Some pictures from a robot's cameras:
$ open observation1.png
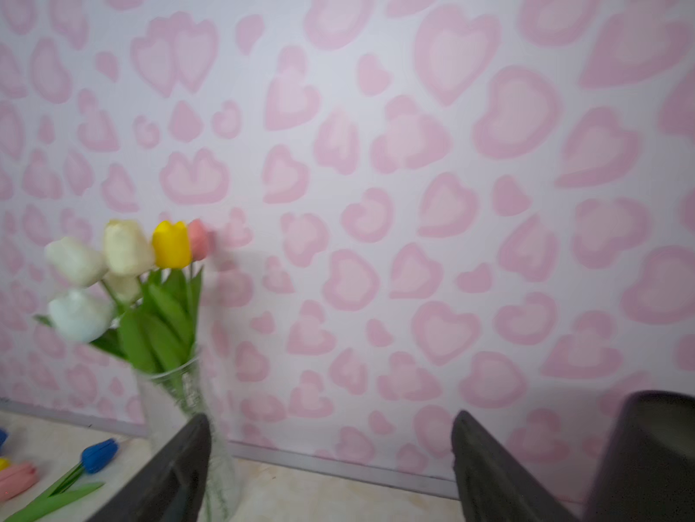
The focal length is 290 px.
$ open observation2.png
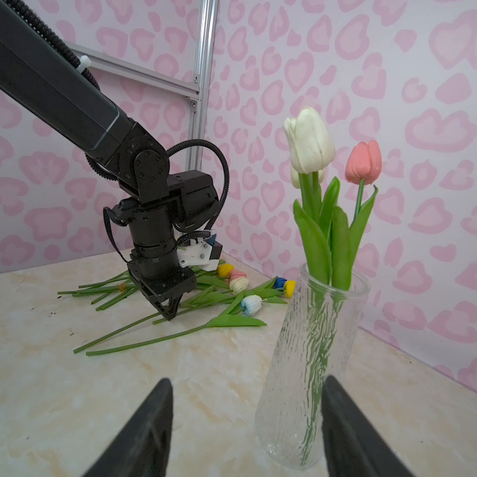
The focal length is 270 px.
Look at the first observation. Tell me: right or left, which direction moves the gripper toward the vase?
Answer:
left
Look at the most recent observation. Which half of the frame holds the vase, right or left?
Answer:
right
